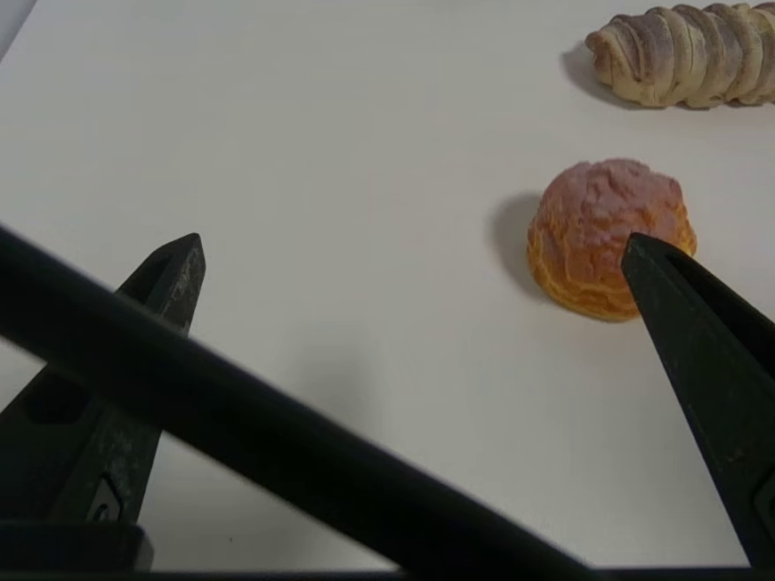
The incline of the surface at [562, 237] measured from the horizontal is 78 degrees.
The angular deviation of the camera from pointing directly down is 32 degrees.
